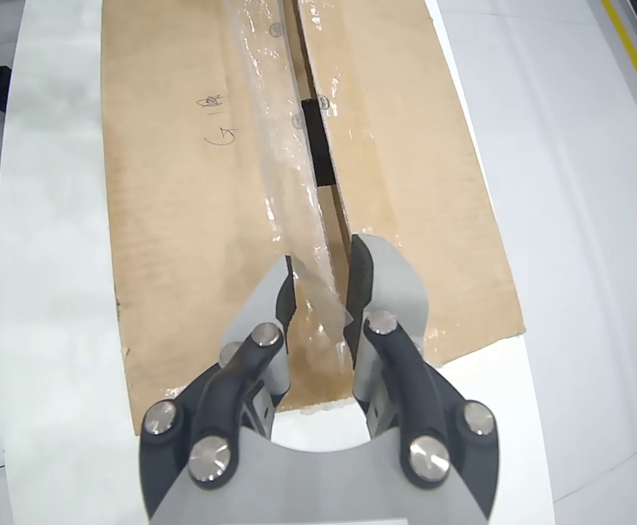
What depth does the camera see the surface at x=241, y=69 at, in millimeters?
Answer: 172mm
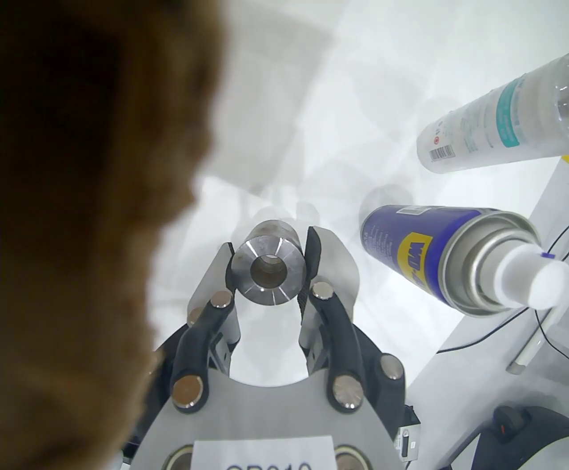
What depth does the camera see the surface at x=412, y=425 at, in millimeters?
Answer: 805mm
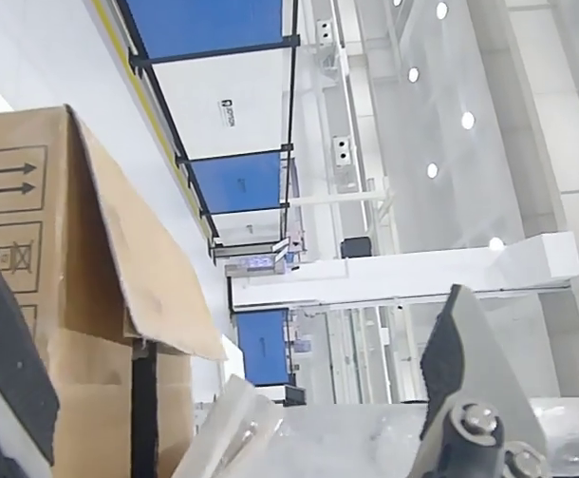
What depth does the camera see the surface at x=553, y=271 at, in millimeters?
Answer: 7220mm
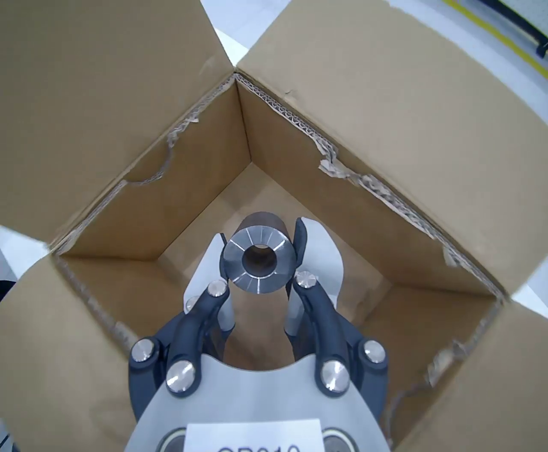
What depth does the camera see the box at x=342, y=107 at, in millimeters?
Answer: 165mm
